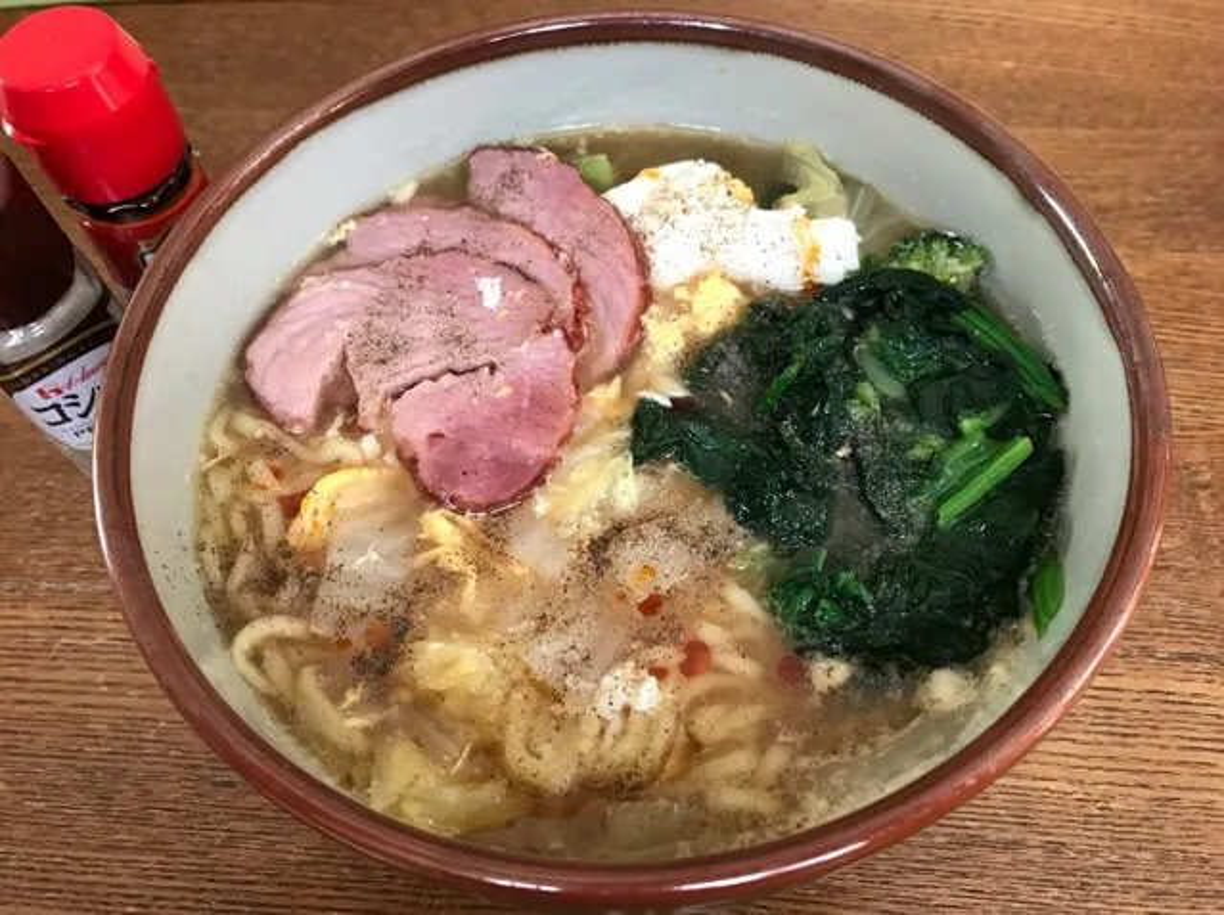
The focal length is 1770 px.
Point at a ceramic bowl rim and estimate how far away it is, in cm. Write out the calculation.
Position in the image: (692, 870)
Edge pixels: (110, 571), (1167, 425)
Apparent size = √((1167 - 110)² + (571 - 425)²) = 1067 px
True size ≈ 18.7 cm
Depth = focal length × true size / apparent size = 1770 × 18.7 / 1067 = 31.0 cm
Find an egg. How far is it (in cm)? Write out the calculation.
Position in the image: (728, 232)
Edge pixels: (604, 196), (857, 267)
Apparent size = √((857 - 604)² + (267 - 196)²) = 263 px
True size ≈ 5.8 cm
Depth = focal length × true size / apparent size = 1770 × 5.8 / 263 = 39.0 cm
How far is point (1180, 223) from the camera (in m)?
0.419
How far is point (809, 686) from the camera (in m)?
0.345
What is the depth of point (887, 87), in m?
0.376
